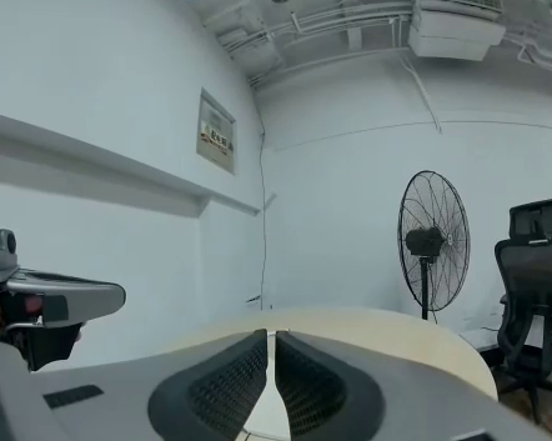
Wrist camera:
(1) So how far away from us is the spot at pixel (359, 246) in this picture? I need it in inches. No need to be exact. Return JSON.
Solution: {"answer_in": 63}
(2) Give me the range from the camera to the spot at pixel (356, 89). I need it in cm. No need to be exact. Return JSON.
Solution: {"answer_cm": 179}
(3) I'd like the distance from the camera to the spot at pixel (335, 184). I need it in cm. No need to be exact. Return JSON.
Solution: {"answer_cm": 176}
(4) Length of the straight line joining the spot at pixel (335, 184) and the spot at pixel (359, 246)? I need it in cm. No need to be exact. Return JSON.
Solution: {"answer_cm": 63}
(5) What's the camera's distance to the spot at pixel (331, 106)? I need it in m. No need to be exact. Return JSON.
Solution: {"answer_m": 1.87}
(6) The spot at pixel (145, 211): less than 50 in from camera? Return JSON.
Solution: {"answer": true}
